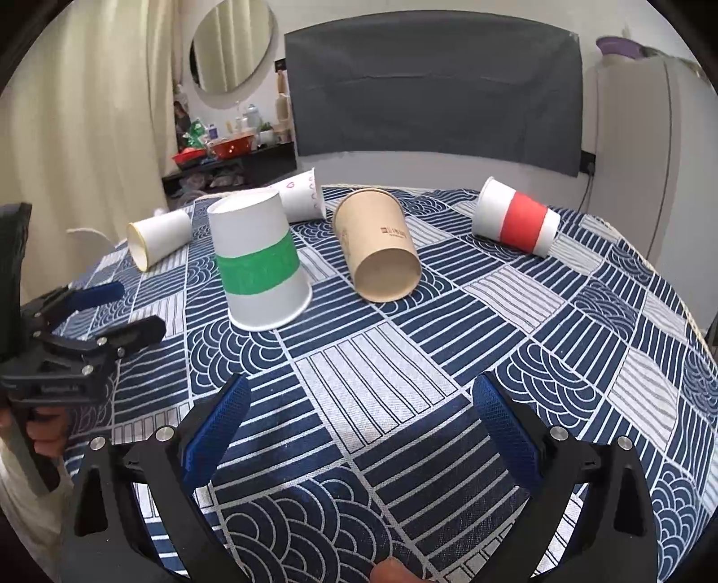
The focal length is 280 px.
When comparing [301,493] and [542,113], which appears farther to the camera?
[542,113]

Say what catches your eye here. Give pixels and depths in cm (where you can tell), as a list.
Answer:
- brown cup (379, 245): 18.3 cm
- red-band cup (516, 222)

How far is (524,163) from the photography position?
30.51 inches

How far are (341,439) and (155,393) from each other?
5.35 inches

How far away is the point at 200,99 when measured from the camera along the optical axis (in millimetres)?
1012

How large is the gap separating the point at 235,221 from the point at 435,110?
3.127 ft

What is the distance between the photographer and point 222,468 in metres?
0.110

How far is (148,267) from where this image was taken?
11.55 inches

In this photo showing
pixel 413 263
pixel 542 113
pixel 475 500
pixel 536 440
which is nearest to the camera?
pixel 536 440

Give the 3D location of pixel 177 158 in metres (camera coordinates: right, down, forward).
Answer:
(-0.860, -0.666, 0.988)

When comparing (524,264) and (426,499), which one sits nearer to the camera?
(426,499)

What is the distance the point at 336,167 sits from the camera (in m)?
1.060

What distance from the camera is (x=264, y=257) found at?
0.566 feet

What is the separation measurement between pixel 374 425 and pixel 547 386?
0.108 meters

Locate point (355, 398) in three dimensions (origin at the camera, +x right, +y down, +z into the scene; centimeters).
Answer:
(-0.2, 5.6, 14.6)

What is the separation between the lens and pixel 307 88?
2.880 ft

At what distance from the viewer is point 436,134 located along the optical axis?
0.842 meters

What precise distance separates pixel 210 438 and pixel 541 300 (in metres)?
0.246
